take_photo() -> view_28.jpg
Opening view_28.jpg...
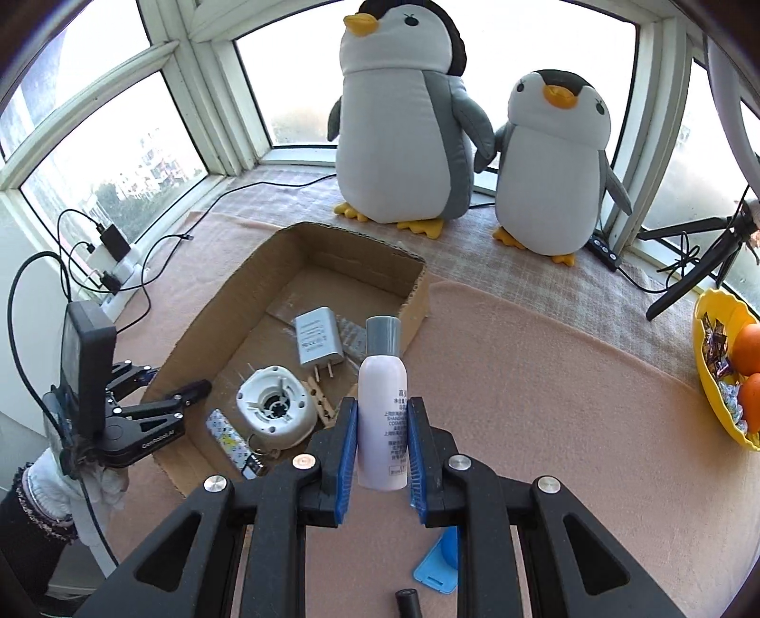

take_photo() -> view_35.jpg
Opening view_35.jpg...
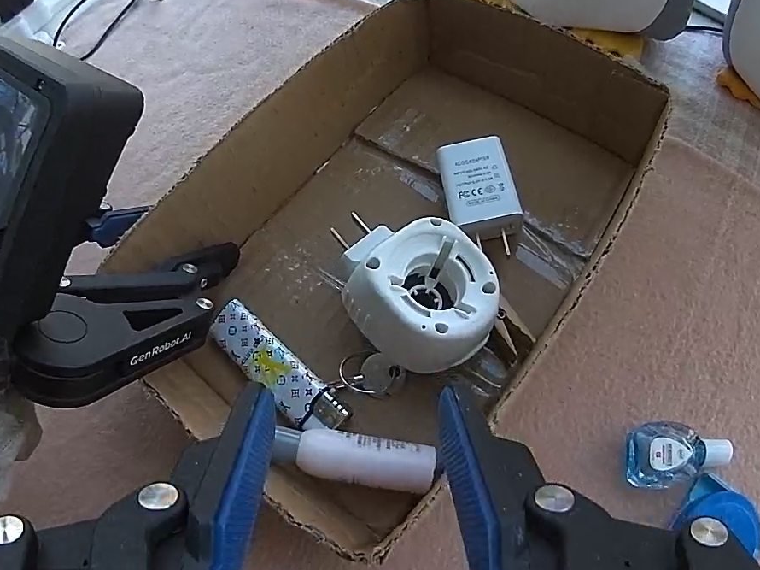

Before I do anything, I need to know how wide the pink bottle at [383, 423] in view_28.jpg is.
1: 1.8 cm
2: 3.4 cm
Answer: 1
